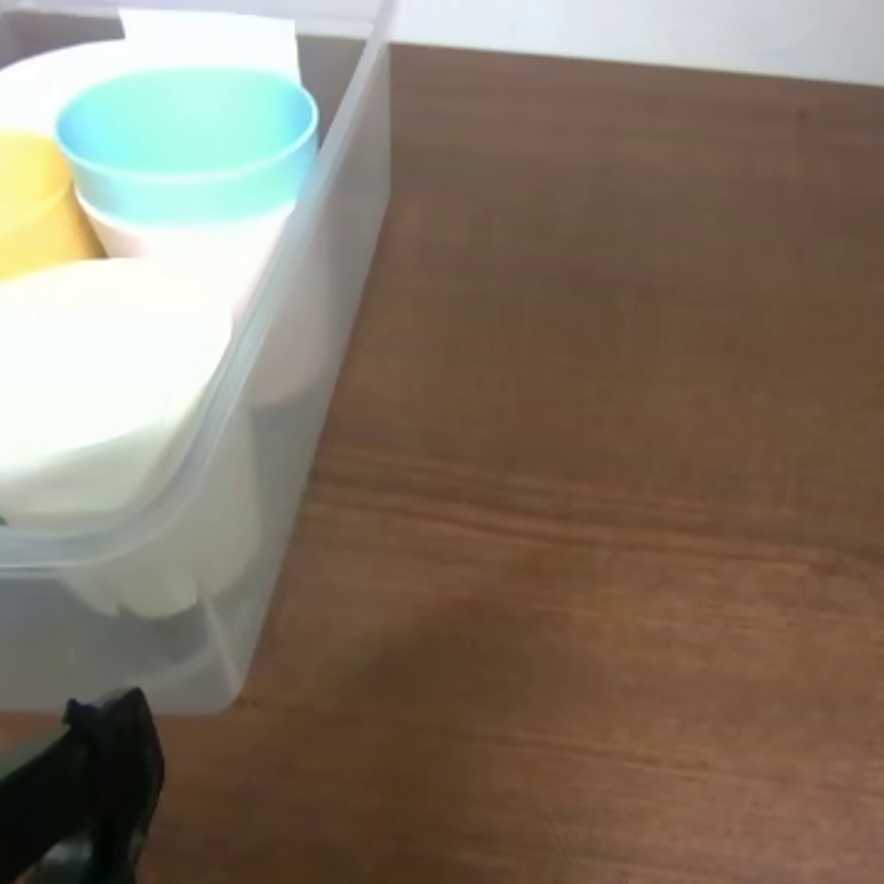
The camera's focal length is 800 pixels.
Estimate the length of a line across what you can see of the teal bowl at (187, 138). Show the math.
Real span ≈ 7.4 cm
Edges: (60, 144), (315, 144)
Span in pixels = 315 - 60 = 255 px
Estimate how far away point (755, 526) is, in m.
0.286
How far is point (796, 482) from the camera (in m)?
0.301
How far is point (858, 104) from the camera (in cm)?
53.7
